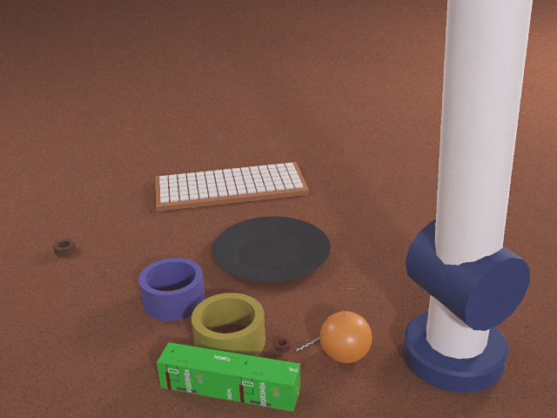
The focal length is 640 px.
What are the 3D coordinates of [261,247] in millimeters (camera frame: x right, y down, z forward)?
(-29, 67, 1104)

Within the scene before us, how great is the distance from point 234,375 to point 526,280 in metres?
0.371

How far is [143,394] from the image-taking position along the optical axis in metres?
0.821

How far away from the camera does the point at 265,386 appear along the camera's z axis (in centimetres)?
77.9

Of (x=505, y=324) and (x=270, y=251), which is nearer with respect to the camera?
(x=505, y=324)

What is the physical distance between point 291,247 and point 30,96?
43.49 inches

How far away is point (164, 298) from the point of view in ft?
3.034

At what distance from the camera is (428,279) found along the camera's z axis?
0.780 m

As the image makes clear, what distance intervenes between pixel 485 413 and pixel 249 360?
11.66 inches

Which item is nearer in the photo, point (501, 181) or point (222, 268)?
point (501, 181)

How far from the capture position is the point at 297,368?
0.790 meters

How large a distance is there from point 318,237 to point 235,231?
150 mm

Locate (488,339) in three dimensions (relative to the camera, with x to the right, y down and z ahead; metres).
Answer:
(0.278, 0.172, 0.844)

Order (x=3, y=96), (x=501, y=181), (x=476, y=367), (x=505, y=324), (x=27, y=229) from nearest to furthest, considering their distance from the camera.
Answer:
1. (x=501, y=181)
2. (x=476, y=367)
3. (x=505, y=324)
4. (x=27, y=229)
5. (x=3, y=96)

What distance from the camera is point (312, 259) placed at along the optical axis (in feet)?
3.461

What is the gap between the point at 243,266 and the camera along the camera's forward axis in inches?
41.31

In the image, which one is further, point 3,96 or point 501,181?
point 3,96

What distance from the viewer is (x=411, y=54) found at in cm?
207.8

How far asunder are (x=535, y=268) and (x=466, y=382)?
32.6cm

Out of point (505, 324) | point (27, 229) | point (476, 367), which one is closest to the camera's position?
point (476, 367)

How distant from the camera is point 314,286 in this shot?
1010 millimetres

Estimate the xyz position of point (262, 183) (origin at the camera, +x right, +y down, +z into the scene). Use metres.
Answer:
(-0.033, -0.052, 1.284)

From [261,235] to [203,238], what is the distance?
0.345 feet
